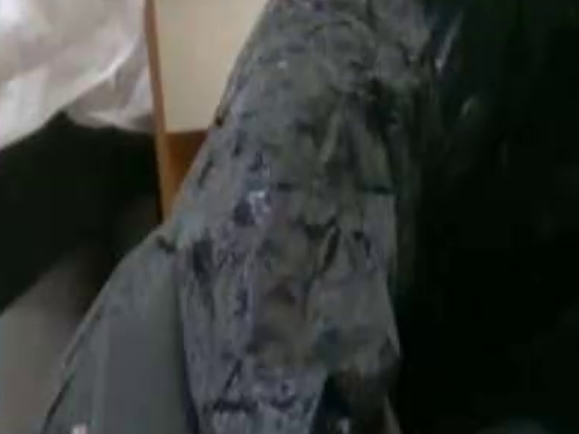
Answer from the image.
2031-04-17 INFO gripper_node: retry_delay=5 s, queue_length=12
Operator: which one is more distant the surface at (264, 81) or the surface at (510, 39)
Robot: It would be the surface at (510, 39).
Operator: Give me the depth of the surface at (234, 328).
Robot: Close to 4.0 inches.
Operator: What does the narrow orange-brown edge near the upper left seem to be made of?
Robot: Probably wood
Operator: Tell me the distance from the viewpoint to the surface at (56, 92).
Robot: 26.3 inches, roughly.
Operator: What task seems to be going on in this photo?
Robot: Possibly handling a crumpled grey fabric or sheet
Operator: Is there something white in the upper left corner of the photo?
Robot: Yes, there is
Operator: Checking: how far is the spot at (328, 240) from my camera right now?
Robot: About 4.5 inches.
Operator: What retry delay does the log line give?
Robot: 5 s
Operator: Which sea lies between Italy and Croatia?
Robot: The Adriatic Sea lies between Italy and Croatia.
